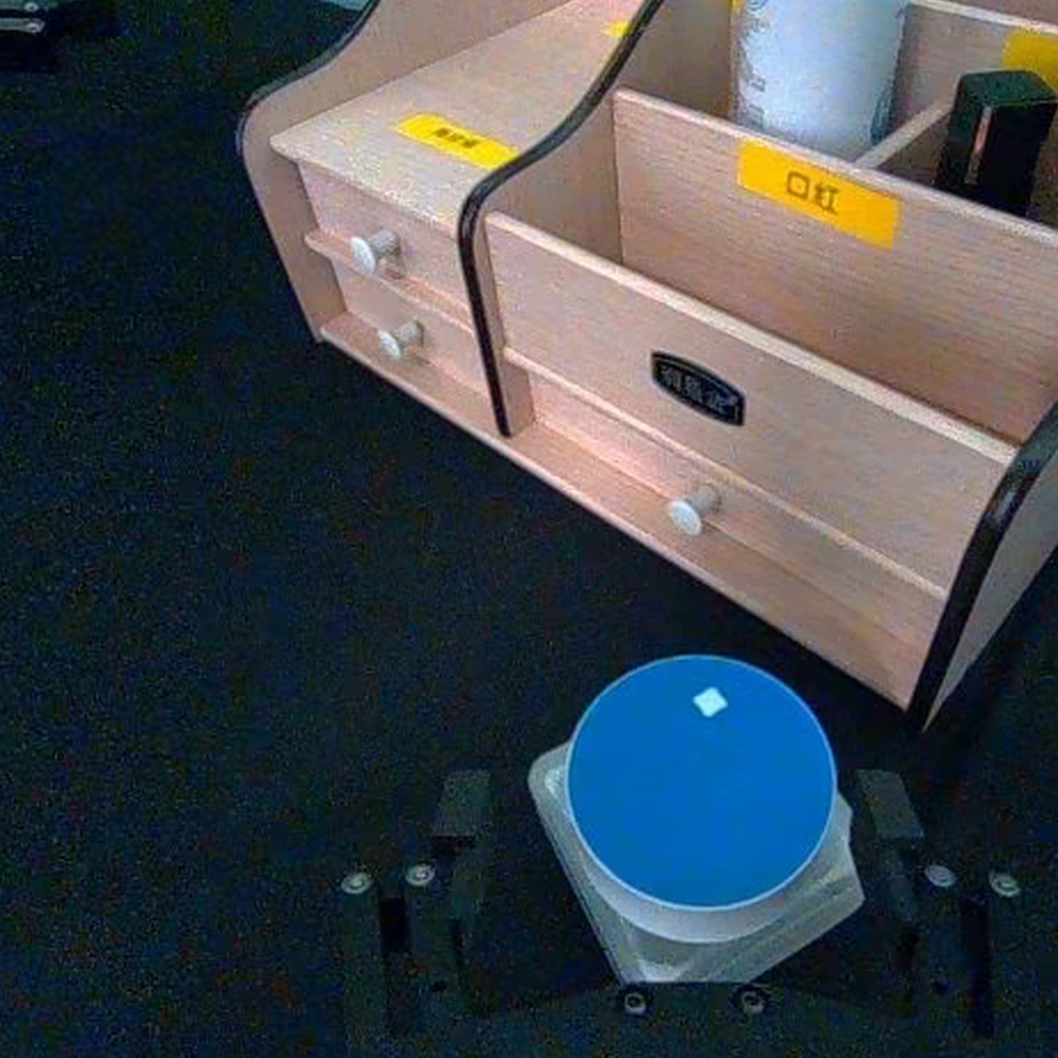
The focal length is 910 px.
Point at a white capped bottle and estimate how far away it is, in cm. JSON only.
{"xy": [820, 42], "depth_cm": 23.4}
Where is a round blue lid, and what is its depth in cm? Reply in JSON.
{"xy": [704, 784], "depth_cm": 17.6}
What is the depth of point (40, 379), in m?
0.363
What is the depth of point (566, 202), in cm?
27.8
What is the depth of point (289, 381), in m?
0.353
